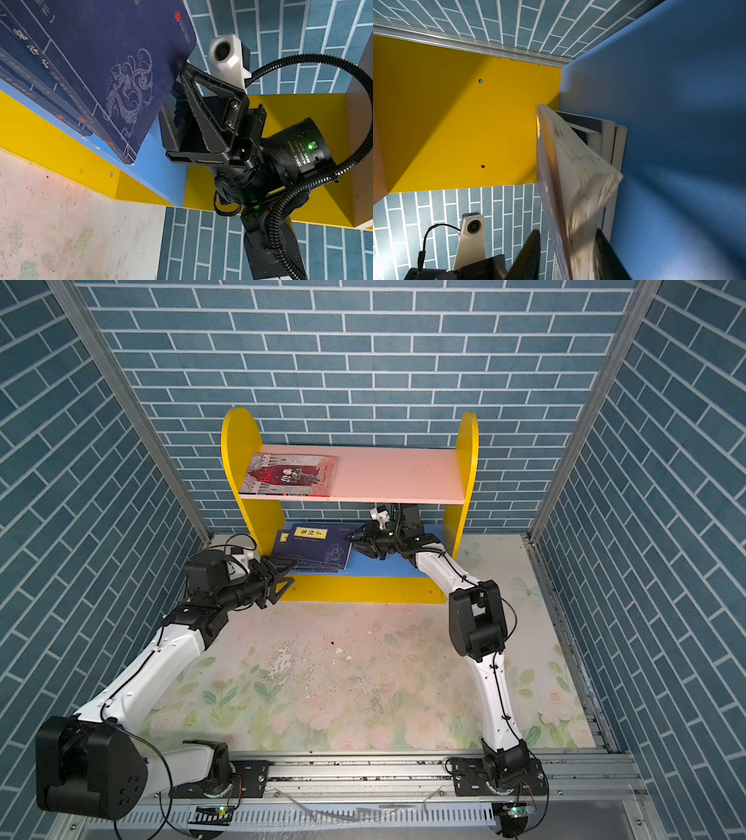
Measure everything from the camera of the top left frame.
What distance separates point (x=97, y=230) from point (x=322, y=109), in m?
0.423 m
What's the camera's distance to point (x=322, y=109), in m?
0.487 m
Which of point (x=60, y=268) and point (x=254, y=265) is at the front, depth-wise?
point (x=254, y=265)
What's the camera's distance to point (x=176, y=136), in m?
0.260 m
